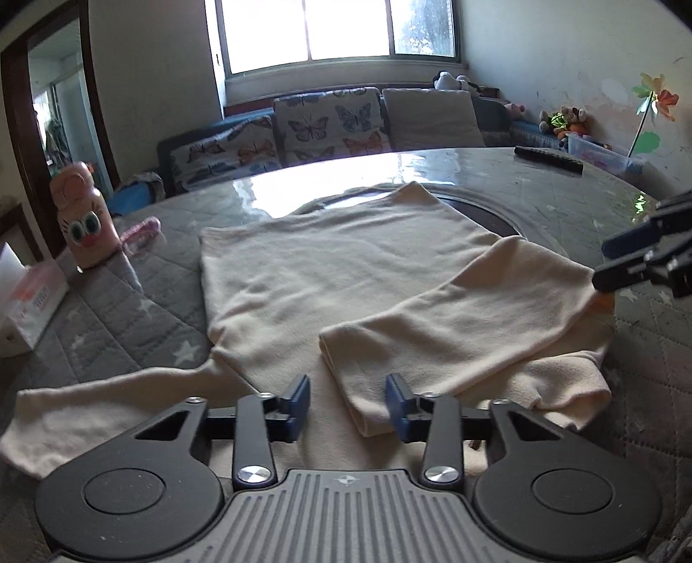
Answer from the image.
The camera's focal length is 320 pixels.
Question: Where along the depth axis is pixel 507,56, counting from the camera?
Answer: Looks like 1.71m.

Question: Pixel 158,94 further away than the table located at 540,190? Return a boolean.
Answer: True

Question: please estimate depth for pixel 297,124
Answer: Roughly 1.56m.

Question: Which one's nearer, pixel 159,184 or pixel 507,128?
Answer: Pixel 159,184 is closer.

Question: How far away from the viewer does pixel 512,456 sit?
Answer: The camera is 0.06m from pixel 512,456.

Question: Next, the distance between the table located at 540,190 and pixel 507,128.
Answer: 1.93m or so.

